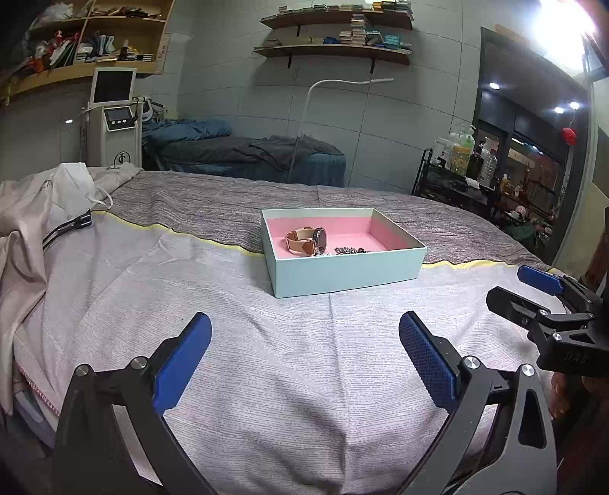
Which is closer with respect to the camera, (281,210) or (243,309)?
(243,309)

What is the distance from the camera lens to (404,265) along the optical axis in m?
0.28

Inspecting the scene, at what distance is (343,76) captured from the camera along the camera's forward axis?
1.33 m

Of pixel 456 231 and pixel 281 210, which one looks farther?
pixel 456 231

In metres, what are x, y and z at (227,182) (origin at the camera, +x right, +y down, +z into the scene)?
(-0.206, -0.170, 0.591)

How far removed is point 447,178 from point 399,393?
3.120ft

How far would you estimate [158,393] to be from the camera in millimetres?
53

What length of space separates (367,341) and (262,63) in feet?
7.21

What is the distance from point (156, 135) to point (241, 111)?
2.720 ft

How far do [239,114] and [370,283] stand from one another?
213.4 centimetres

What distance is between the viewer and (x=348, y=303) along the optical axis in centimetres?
24.7

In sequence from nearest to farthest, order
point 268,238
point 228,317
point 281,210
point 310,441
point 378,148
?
point 310,441, point 228,317, point 268,238, point 281,210, point 378,148

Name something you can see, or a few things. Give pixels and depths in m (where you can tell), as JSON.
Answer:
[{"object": "grey striped blanket", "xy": [228, 202], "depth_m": 0.474}, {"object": "black cable", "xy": [65, 229]}, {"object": "watch", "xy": [310, 242], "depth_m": 0.314}, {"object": "pale lilac sheet", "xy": [267, 343], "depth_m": 0.190}, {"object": "pale teal box", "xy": [343, 270], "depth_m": 0.252}, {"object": "silver chain", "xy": [348, 250]}]

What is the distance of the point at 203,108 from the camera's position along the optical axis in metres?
2.04

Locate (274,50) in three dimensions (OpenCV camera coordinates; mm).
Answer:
(-225, -1508, 1334)

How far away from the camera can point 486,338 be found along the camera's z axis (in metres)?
0.18

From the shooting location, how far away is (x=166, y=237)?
0.987 feet

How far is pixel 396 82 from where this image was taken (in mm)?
1181
